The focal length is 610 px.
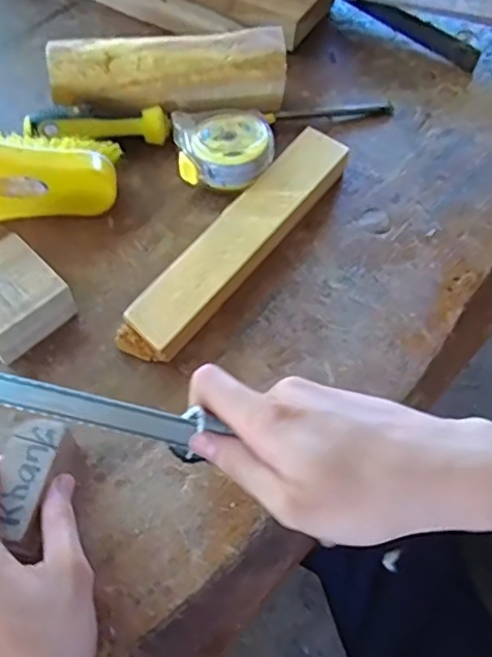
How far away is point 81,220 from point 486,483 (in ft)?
1.07

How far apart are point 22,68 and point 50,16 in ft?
0.24

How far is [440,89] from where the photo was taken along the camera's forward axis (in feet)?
1.81

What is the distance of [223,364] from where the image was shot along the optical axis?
399 mm

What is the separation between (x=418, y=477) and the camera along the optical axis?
269 millimetres

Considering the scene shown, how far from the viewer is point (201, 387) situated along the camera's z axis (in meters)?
0.31

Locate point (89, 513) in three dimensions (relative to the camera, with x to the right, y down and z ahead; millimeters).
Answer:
(-91, 108, 341)

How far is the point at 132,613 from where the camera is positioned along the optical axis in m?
0.31

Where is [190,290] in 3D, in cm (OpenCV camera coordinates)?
(-3.6, -2.4, 39.8)

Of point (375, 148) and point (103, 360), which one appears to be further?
point (375, 148)

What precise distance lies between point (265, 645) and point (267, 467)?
2.554ft

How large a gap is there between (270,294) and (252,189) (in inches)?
3.08

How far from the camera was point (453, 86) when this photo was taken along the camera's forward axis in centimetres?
55.3

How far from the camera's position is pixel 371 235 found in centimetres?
46.3

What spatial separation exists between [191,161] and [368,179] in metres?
0.14

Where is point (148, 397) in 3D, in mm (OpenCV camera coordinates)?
(-63, 45, 385)

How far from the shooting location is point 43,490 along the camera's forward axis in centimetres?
31.9

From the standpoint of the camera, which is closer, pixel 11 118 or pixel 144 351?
pixel 144 351

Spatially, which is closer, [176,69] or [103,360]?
[103,360]

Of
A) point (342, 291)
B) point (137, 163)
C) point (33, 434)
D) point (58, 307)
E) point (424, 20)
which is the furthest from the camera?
point (424, 20)

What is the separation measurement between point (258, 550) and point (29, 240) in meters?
0.27

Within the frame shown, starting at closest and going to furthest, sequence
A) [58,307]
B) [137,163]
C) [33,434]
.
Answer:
1. [33,434]
2. [58,307]
3. [137,163]

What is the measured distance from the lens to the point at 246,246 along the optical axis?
1.384 ft
